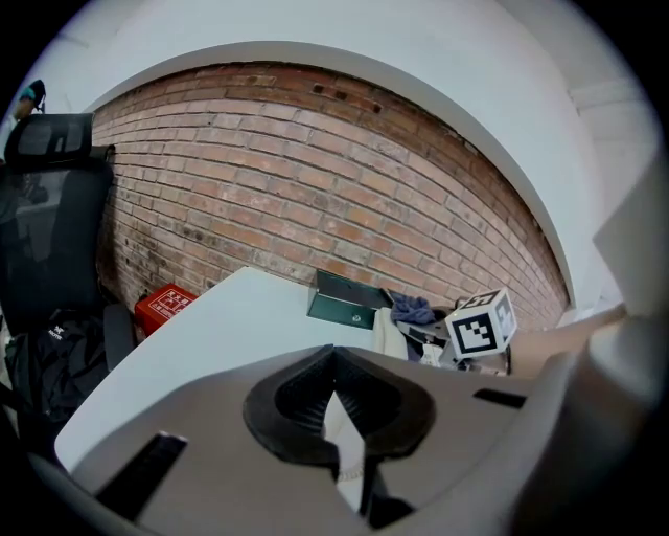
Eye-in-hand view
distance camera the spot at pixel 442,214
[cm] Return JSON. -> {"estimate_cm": 46.9}
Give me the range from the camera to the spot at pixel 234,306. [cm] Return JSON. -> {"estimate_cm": 31.7}
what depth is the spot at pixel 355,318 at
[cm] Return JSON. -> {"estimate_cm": 39.4}
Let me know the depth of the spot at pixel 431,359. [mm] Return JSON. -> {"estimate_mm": 295}
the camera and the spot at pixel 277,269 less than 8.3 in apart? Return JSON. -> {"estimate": false}
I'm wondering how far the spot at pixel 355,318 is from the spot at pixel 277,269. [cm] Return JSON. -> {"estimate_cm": 30.2}
